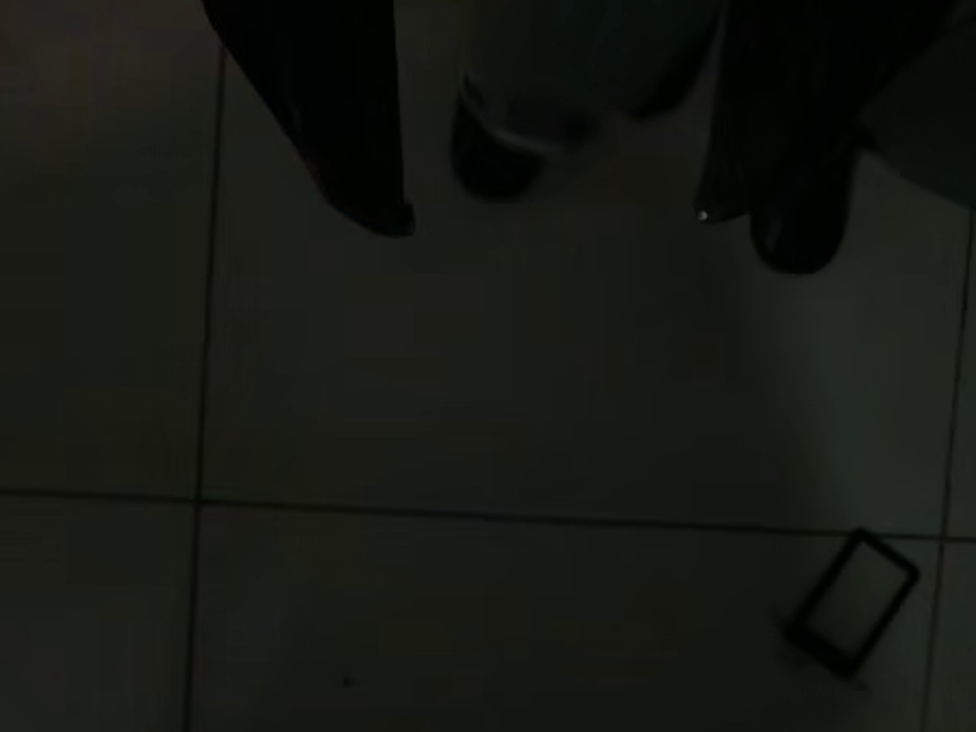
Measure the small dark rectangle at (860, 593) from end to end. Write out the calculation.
Physical span ≈ 10.5 cm
Edges: (816, 657), (890, 550)
Span in the image = sqrt((890 - 816)^2 + (657 - 550)^2) = 130 px
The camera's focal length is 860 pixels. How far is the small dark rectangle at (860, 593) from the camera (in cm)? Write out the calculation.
Distance from the camera = focal length * physical span / span in the image = 860 * 10.5 / 130 = 69.5 cm
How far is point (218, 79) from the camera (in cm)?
64.0
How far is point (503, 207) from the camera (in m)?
0.646
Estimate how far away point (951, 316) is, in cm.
68.0
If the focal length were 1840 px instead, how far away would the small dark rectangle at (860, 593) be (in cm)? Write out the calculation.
Distance from the camera = focal length * physical span / span in the image = 1840 * 10.5 / 130 = 148.6 cm
